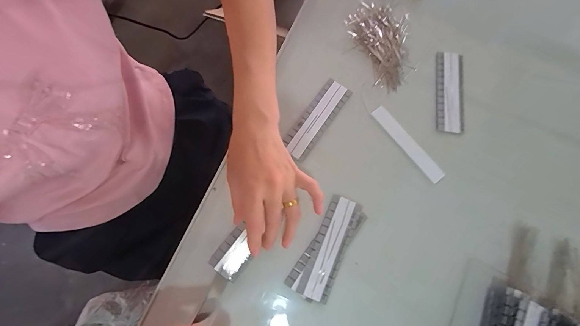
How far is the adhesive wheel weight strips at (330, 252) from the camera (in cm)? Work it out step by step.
Edge pixels: (357, 203), (311, 300)
Real span ≈ 13.1 cm
Apparent span = √((357 − 311)² + (300 − 203)²) = 107 px
Focal length ≈ 270 px
Distance = focal length × real span ÷ apparent span = 270 × 13.1 ÷ 107 = 33.1 cm
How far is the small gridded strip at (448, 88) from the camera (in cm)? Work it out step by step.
Edge pixels: (448, 52), (449, 133)
Real span ≈ 11.6 cm
Apparent span = √((449 − 448)² + (133 − 52)²) = 81 px
Distance = focal length × real span ÷ apparent span = 270 × 11.6 ÷ 81 = 38.7 cm
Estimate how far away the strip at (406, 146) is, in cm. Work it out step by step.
Edge pixels: (376, 108), (440, 180)
Real span ≈ 13.0 cm
Apparent span = √((440 − 376)² + (180 − 108)²) = 96 px
Distance = focal length × real span ÷ apparent span = 270 × 13.0 ÷ 96 = 36.6 cm
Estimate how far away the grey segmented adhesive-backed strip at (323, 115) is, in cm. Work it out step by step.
Edge pixels: (343, 86), (291, 156)
Real span ≈ 12.0 cm
Apparent span = √((343 − 291)² + (156 − 86)²) = 87 px
Distance = focal length × real span ÷ apparent span = 270 × 12.0 ÷ 87 = 37.2 cm
